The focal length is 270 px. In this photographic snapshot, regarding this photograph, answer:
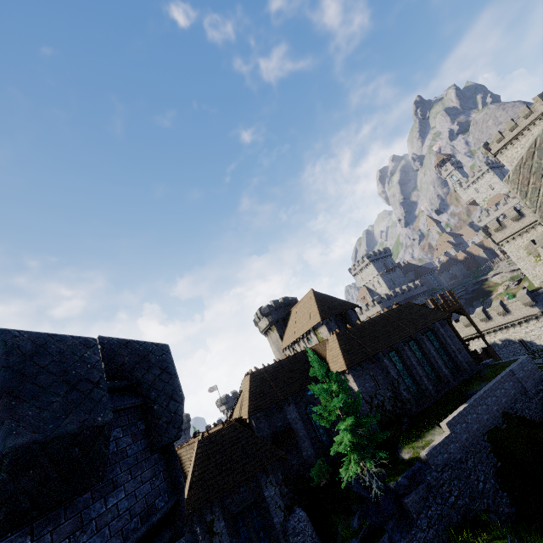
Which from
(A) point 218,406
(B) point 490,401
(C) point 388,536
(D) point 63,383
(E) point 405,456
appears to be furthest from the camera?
(A) point 218,406

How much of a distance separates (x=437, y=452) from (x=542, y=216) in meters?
19.6

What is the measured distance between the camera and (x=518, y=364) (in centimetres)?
2467

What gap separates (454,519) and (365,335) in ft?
46.4

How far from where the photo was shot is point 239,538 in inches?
660

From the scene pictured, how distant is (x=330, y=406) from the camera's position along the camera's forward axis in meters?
18.1

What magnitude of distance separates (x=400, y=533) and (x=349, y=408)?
6.71 meters

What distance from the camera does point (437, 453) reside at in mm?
18359

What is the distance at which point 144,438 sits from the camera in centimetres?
469

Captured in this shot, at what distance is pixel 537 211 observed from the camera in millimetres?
5324

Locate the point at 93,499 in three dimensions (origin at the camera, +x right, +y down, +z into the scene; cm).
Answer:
(-223, 285, 340)

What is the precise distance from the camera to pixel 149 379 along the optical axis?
17.2 ft

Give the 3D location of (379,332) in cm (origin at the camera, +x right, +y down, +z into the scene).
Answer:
(1118, 627, 2806)

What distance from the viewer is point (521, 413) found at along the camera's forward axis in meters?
22.0

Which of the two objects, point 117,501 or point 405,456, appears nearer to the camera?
point 117,501

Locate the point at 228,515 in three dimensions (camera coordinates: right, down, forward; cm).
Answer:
(-267, 1520, 1692)

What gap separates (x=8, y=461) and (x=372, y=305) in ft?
260

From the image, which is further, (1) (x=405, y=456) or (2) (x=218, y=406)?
(2) (x=218, y=406)

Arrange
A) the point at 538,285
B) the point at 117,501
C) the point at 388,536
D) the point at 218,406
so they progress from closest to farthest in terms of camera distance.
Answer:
the point at 117,501 < the point at 388,536 < the point at 538,285 < the point at 218,406

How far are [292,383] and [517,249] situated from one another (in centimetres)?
4760

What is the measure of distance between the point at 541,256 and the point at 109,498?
59621 millimetres

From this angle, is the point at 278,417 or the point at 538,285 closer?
the point at 278,417

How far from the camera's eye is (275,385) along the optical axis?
25031mm
